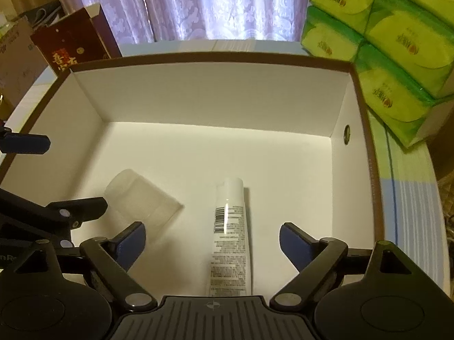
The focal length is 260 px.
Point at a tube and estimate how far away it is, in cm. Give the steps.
Location: (231, 236)
Edge pixels: (212, 237), (248, 237)
Apparent span = 248 - 212 = 36 px
Real span ≈ 3.4 cm
Depth = focal length × real span / apparent span = 260 × 3.4 / 36 = 24.6 cm
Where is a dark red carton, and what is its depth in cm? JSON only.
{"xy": [77, 42], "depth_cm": 30.9}
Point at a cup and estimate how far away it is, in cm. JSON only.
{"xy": [142, 198], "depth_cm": 26.0}
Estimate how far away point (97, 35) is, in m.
0.320
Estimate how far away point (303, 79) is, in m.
0.233
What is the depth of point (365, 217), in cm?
15.1
